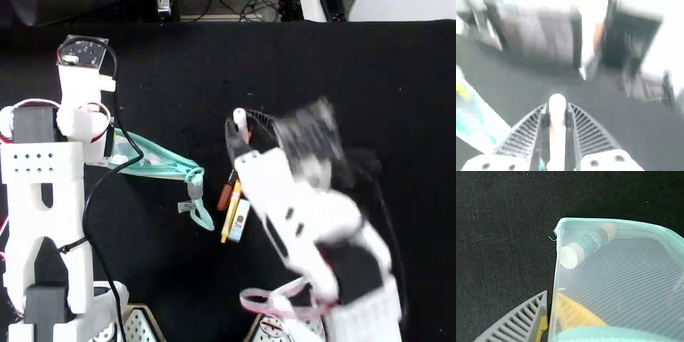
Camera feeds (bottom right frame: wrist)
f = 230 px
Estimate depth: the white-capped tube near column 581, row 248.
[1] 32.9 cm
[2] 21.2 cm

[2]

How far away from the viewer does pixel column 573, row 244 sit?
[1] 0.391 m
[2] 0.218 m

[2]

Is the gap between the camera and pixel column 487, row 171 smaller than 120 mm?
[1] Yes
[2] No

[2]

